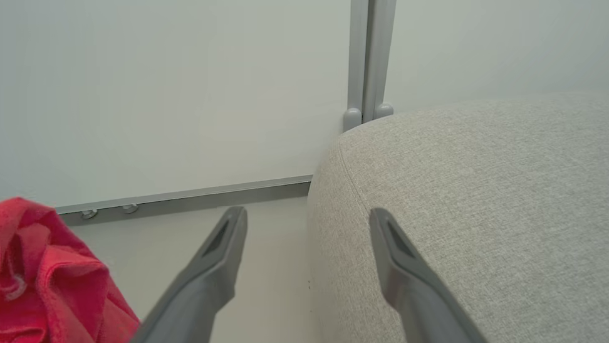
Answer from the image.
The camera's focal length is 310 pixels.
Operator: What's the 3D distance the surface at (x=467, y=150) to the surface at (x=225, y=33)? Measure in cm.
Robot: 46.7 centimeters
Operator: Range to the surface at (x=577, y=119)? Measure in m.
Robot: 0.319 meters
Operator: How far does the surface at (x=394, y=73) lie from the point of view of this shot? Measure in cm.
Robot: 65.9 centimeters
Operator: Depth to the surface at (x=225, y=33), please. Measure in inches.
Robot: 22.8 inches
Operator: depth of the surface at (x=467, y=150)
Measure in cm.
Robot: 29.1 centimeters
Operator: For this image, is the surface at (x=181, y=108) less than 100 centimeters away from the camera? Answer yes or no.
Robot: yes
